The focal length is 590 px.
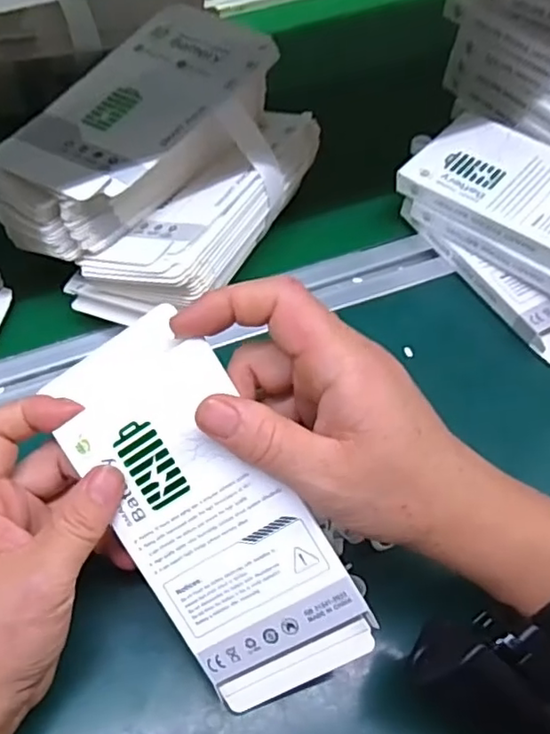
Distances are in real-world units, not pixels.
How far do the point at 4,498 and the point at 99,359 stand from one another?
73mm

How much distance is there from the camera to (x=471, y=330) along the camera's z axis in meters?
0.420

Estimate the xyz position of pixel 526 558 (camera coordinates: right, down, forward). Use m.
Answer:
(0.096, 0.075, 0.230)

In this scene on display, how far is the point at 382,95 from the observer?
1.831 feet

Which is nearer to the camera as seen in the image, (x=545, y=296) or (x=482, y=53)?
(x=545, y=296)

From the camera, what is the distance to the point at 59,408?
24.8 cm

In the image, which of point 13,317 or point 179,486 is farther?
point 13,317

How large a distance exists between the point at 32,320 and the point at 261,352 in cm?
19.9

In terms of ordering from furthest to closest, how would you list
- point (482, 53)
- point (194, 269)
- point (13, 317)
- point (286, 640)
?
point (482, 53) > point (13, 317) > point (194, 269) > point (286, 640)

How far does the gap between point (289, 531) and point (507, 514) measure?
0.084m

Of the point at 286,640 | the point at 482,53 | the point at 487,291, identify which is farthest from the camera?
the point at 482,53

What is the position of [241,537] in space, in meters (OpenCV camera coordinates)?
(-0.014, 0.072, 0.241)

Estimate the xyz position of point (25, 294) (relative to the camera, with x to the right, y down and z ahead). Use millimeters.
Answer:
(-164, -44, 390)

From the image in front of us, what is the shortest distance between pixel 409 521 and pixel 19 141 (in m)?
0.309

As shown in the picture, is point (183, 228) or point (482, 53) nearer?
point (183, 228)

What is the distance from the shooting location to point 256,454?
22.8 cm

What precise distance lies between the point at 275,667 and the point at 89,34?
42.4 cm

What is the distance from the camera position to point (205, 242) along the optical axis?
351 mm

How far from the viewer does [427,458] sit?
8.99 inches

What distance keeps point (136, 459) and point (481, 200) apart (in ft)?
0.937

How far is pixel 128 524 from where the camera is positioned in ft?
0.803

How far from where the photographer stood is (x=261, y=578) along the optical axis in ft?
0.784

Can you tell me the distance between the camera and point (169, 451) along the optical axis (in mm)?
245
